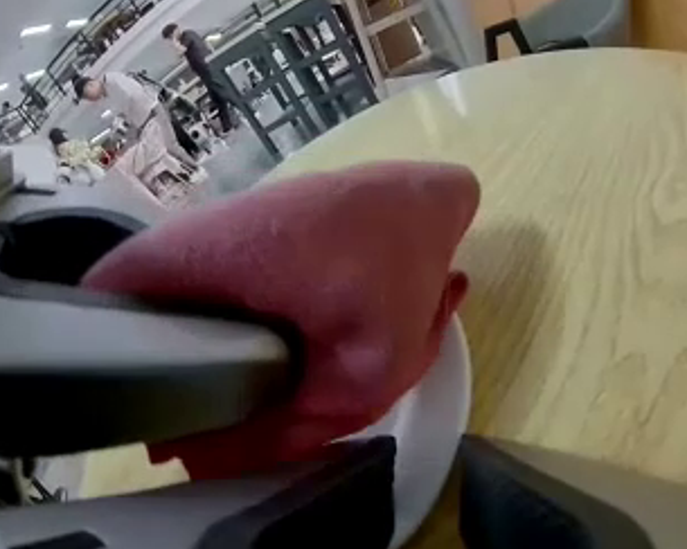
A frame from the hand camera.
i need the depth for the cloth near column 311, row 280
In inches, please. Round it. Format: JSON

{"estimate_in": 3}

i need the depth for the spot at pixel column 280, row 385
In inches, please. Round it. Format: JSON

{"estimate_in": 3}

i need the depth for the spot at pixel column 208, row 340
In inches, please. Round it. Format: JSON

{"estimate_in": 3}

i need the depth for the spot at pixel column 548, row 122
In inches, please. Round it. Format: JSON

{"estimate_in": 8}

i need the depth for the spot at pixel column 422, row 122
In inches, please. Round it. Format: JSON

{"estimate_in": 11}

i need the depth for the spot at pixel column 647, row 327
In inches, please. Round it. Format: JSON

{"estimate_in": 4}

